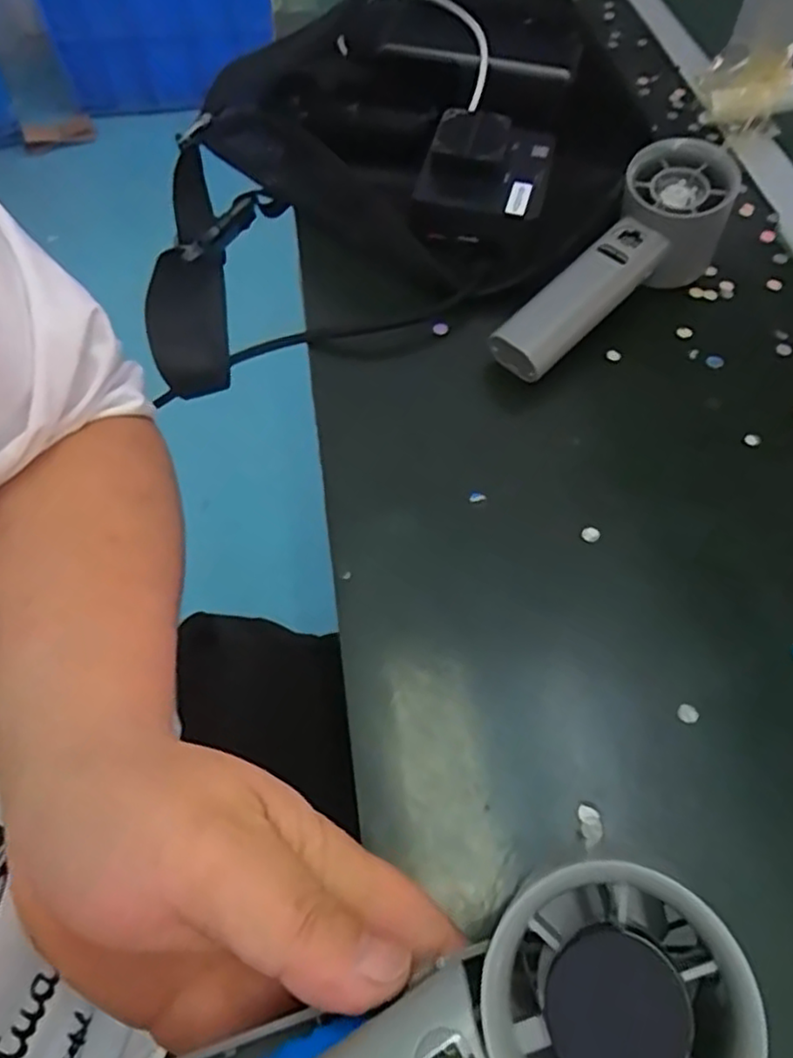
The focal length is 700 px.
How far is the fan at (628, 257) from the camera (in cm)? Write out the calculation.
Edges: (723, 146), (533, 382)
True size ≈ 15.7 cm
Size in pixels = √((723 − 533)² + (382 − 146)²) = 303 px
Depth = focal length × true size / size in pixels = 700 × 15.7 / 303 = 36.3 cm
